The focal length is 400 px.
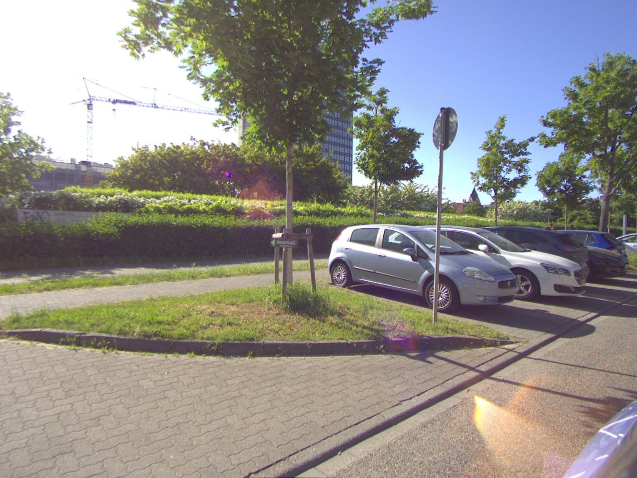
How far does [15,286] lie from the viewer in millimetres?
6902

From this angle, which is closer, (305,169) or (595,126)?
(595,126)

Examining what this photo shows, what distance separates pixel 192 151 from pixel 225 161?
309 cm

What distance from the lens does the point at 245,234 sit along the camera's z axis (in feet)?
48.5

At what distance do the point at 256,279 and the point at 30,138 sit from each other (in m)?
14.6

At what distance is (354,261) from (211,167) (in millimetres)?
21830

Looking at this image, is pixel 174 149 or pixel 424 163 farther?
pixel 174 149

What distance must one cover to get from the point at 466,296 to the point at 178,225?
9.36 m

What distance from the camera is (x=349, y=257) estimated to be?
8886 mm

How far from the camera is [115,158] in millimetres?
29991

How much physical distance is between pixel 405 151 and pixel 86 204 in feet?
40.9

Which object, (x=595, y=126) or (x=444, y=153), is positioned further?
(x=595, y=126)

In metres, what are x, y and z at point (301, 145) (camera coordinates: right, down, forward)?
(-0.26, -1.37, 6.03)

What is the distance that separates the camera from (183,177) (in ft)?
89.6

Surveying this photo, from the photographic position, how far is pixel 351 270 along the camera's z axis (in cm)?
888

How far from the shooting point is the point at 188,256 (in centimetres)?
1312

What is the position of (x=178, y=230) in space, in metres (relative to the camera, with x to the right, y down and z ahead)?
(-4.62, -0.26, 12.82)

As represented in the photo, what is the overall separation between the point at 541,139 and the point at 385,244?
11.7 m

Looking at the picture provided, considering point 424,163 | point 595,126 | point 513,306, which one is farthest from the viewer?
point 595,126

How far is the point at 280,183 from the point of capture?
31.7 meters

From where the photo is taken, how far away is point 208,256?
13.3 metres

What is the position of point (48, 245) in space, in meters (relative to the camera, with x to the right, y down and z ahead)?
(-7.29, 0.18, 10.25)

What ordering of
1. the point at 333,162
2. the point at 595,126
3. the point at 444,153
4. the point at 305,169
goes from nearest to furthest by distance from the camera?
1. the point at 444,153
2. the point at 595,126
3. the point at 305,169
4. the point at 333,162
